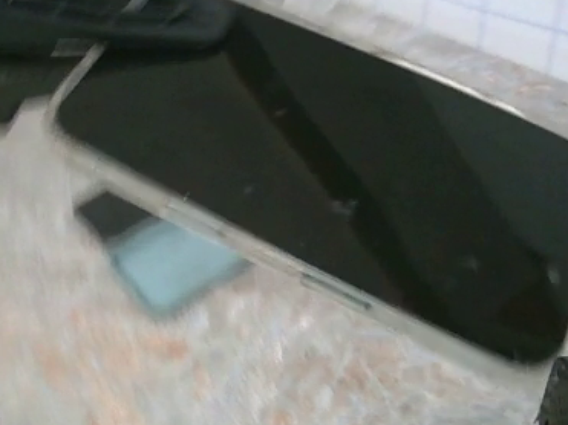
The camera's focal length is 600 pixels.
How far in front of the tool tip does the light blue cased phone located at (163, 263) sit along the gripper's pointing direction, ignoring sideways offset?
27.8 cm.

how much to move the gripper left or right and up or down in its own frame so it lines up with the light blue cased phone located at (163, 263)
7.1 cm left, 16.7 cm down.

